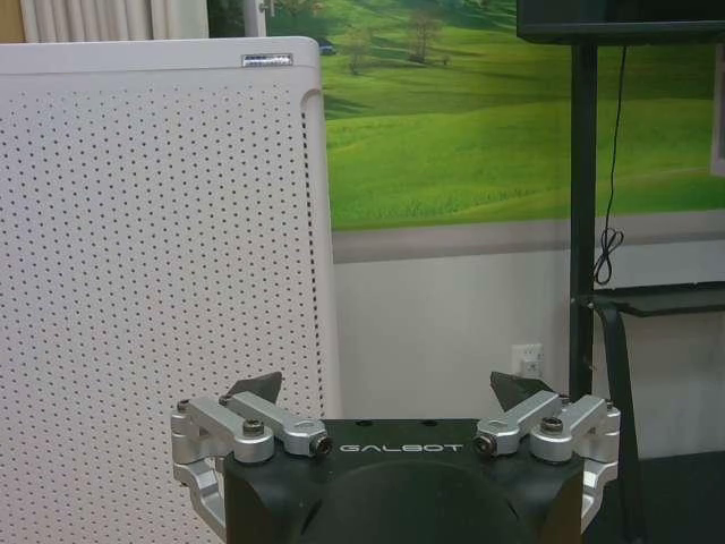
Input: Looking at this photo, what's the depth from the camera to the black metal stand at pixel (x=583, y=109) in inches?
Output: 40.8
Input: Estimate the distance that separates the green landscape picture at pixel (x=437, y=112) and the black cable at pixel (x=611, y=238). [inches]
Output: 23.0
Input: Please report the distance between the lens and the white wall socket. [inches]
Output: 48.7
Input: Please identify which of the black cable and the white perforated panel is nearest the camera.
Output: white perforated panel
